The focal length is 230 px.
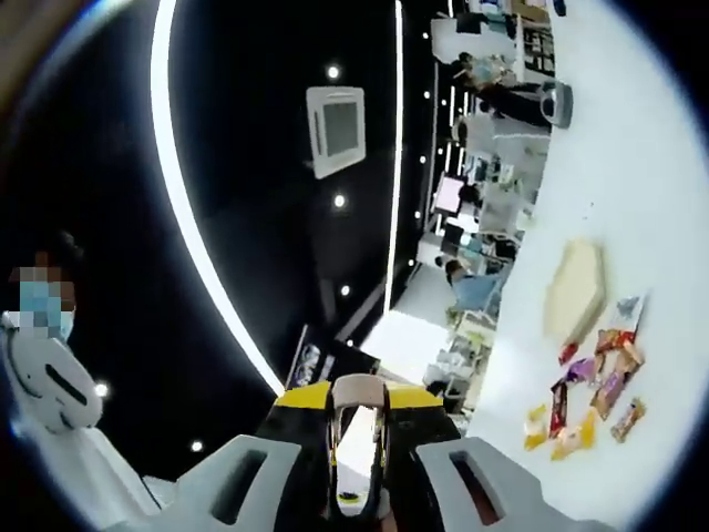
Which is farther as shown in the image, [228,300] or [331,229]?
[331,229]

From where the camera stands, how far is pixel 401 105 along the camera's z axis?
3071mm

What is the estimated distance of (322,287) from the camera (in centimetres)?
333.4

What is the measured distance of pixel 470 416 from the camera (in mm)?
1888

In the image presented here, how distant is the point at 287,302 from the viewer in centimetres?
279.8

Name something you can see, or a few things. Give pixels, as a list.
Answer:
- person [44,302]
- packets [609,387]
- container [576,288]

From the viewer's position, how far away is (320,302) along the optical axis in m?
3.428

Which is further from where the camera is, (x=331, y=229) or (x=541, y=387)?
(x=331, y=229)

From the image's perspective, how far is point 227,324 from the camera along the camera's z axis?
1886 millimetres

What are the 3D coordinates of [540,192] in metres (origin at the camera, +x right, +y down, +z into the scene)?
(0.765, -0.346, 0.726)

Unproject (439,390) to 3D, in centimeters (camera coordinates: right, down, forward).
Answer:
(88.6, 128.5, 225.2)

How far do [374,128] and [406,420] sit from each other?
3.462 m

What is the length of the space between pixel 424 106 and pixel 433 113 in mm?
393

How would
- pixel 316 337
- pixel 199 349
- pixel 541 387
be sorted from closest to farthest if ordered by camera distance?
pixel 541 387, pixel 316 337, pixel 199 349

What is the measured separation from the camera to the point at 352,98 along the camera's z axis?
2078 millimetres

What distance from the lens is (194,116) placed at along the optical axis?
1078 mm

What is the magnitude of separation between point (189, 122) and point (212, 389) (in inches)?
114.26

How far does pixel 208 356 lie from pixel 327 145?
264.9cm
